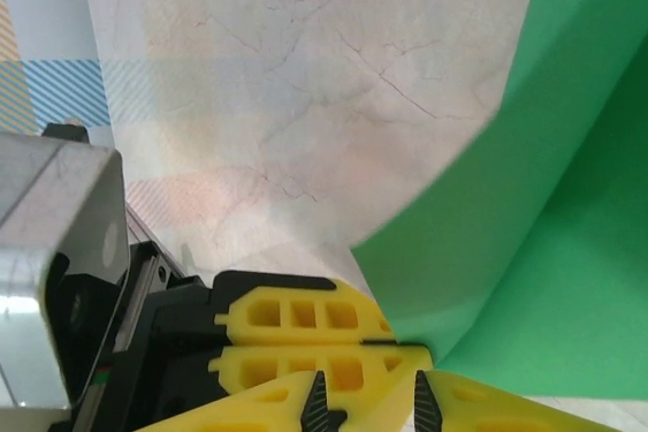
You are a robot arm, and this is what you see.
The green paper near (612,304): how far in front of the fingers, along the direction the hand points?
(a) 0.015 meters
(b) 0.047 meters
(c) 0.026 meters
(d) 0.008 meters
(c) 0.026 meters

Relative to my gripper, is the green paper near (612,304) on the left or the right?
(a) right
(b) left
(a) right

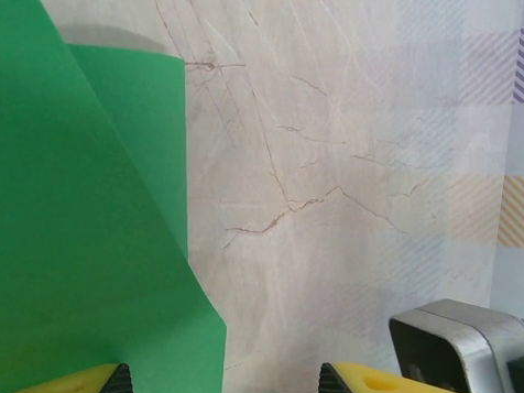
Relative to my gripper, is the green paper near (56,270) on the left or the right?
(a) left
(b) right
(a) left

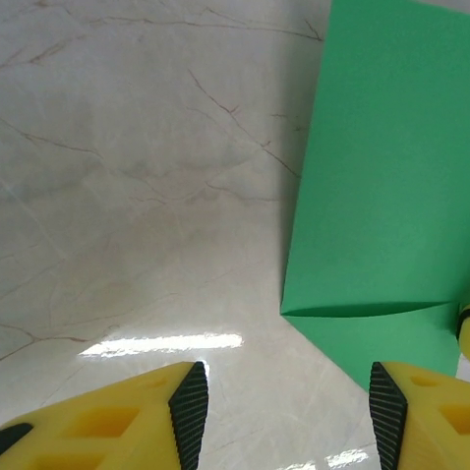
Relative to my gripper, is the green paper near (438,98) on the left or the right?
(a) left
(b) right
(b) right

